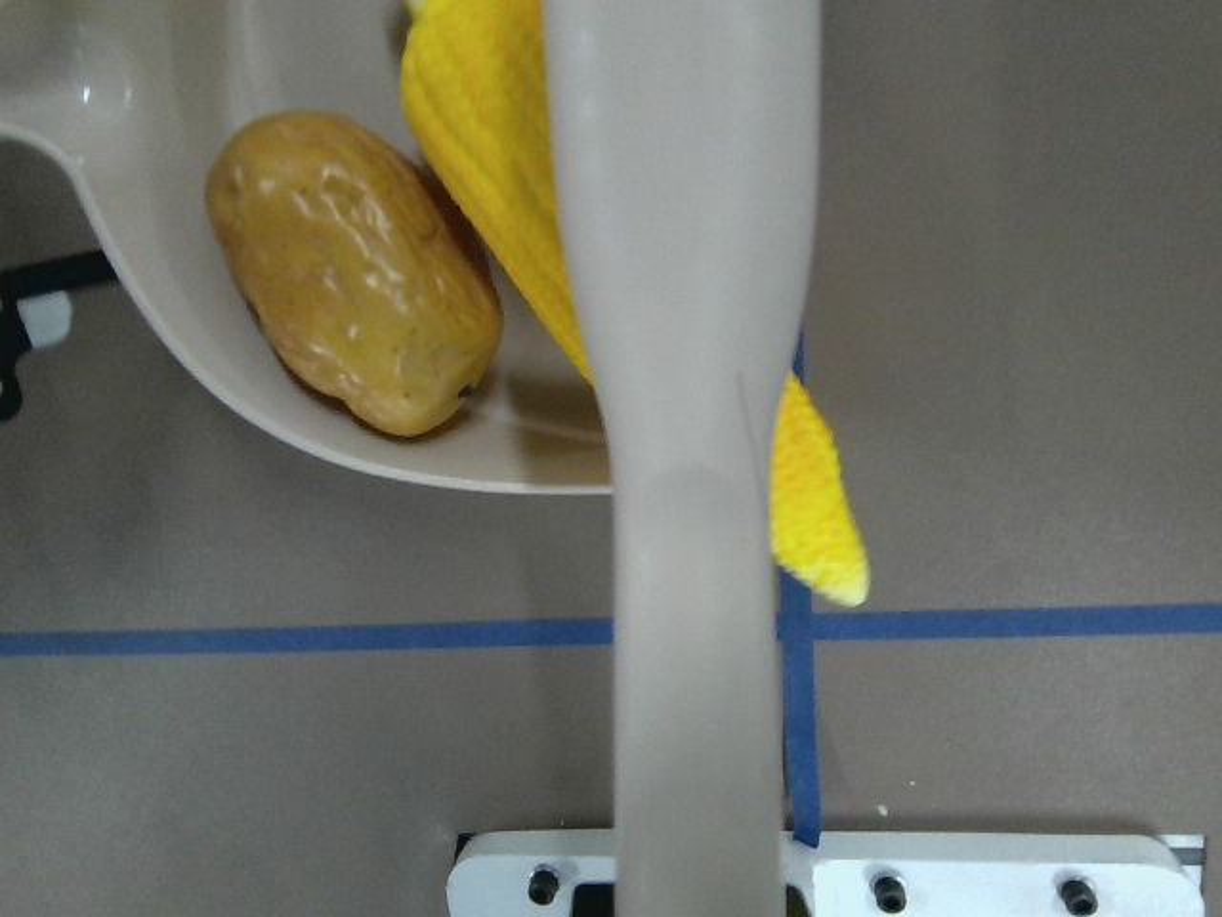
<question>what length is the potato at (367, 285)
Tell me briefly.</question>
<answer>My estimate is 0.088 m.</answer>
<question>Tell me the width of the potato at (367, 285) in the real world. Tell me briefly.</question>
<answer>I'd say 0.058 m.</answer>
